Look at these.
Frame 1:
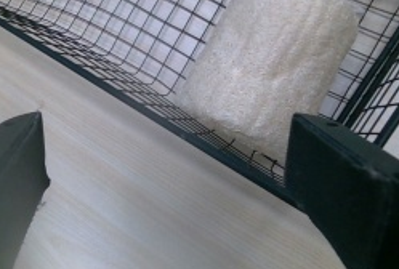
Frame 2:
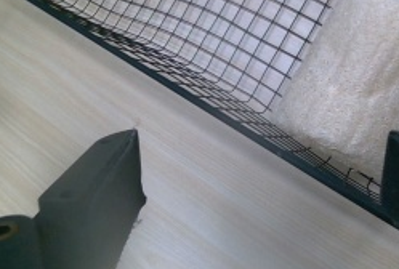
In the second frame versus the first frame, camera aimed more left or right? left
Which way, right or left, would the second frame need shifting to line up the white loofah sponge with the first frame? left
